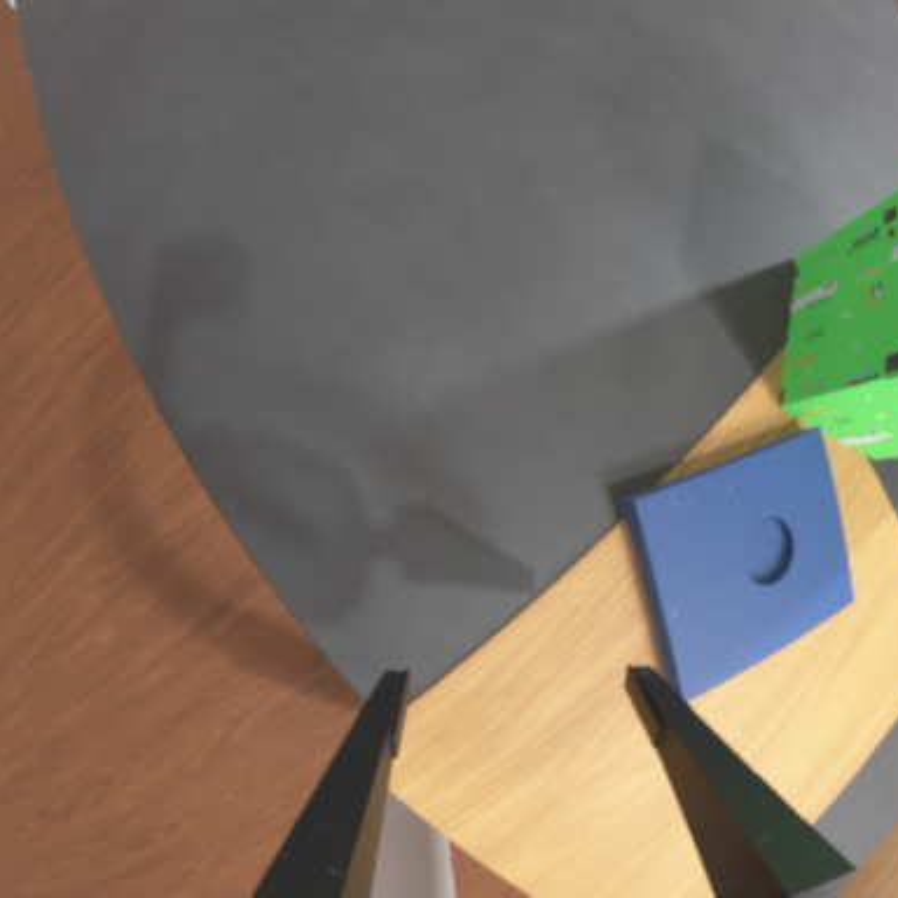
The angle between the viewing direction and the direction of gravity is 7 deg.
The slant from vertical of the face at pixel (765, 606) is 90 deg.
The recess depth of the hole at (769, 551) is 0.6 centimeters.
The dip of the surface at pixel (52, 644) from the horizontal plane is 0 deg.
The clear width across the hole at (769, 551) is 3.1 centimeters.
